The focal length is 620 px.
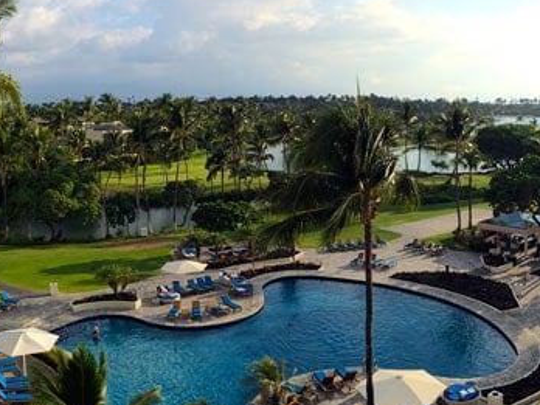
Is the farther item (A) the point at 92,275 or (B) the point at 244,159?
(B) the point at 244,159

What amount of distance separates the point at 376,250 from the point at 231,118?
2240cm

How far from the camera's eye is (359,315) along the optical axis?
31.9 meters

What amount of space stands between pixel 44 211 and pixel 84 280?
18.8 m

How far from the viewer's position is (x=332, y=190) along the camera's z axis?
15.1m

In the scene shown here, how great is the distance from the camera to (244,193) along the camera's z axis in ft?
219

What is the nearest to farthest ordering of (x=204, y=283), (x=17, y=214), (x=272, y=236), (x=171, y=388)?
(x=272, y=236) < (x=171, y=388) < (x=204, y=283) < (x=17, y=214)

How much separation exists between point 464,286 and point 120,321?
18846 millimetres

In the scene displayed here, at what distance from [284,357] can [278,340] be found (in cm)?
197

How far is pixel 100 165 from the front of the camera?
57.4 metres

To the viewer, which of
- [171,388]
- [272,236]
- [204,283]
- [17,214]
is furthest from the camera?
[17,214]

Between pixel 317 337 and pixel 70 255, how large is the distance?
72.9 feet

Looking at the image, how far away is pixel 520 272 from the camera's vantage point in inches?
1520

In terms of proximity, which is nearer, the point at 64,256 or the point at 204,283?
the point at 204,283

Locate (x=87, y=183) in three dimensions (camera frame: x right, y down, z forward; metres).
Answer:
(-17.17, -1.75, 56.68)

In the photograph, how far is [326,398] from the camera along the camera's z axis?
2221cm

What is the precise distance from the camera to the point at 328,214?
49.5ft

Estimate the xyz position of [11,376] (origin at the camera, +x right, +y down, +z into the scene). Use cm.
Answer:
(-989, 666, 2261)

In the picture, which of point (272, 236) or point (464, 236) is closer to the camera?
point (272, 236)

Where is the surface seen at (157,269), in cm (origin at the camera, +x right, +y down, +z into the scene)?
(-728, 431, 3911)

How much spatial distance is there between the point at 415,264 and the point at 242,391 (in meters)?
20.5

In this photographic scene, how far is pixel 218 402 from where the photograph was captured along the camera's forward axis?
22306mm

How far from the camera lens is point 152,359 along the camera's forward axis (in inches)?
1021
